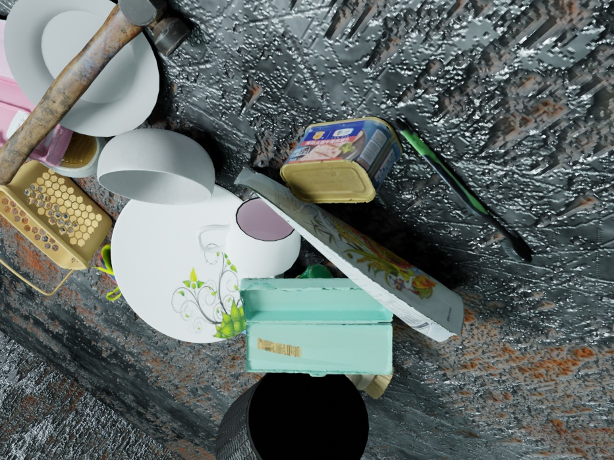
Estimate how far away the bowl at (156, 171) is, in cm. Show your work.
Endpoints: (98, 158), (215, 173)
Physical size ~ 13.7 cm
Size in pixels = sqrt((215 - 98)**2 + (173 - 158)**2) = 118 px
Focal length ~ 600 px
Distance from the camera = focal length * physical size / size in pixels = 600 * 13.7 / 118 = 69.7 cm
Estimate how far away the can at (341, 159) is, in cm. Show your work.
Endpoints: (286, 160), (398, 159)
Physical size ~ 10.4 cm
Size in pixels = sqrt((398 - 286)**2 + (160 - 159)**2) = 112 px
Distance from the camera = focal length * physical size / size in pixels = 600 * 10.4 / 112 = 55.7 cm
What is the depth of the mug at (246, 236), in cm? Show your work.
Endpoints: (197, 235), (300, 246)
Physical size ~ 12.2 cm
Size in pixels = sqrt((300 - 197)**2 + (246 - 235)**2) = 104 px
Distance from the camera = focal length * physical size / size in pixels = 600 * 12.2 / 104 = 70.4 cm
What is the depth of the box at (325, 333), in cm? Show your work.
Endpoints: (245, 328), (392, 327)
Physical size ~ 18.2 cm
Size in pixels = sqrt((392 - 245)**2 + (328 - 327)**2) = 147 px
Distance from the camera = focal length * physical size / size in pixels = 600 * 18.2 / 147 = 74.3 cm
